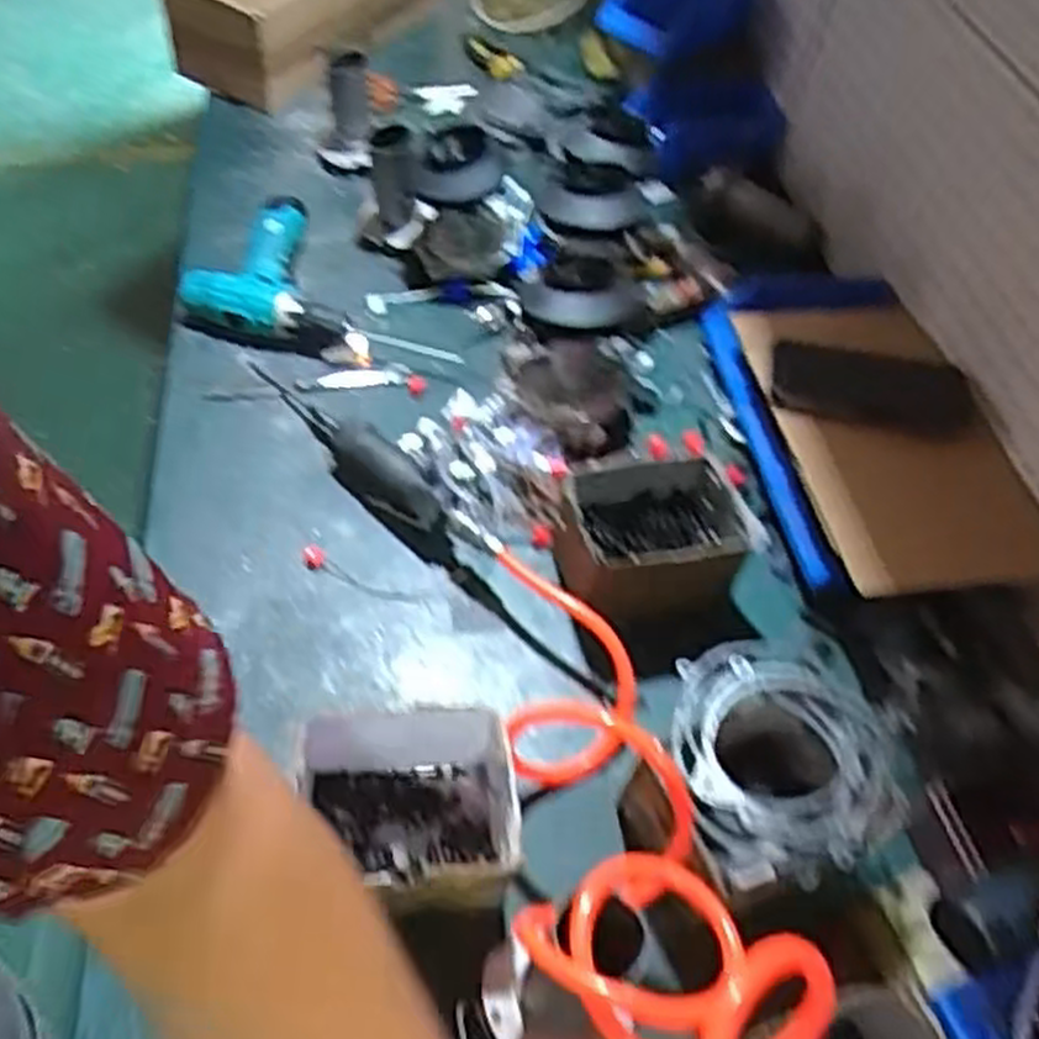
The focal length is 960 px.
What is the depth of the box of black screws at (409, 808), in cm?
65.6
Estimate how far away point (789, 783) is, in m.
0.619
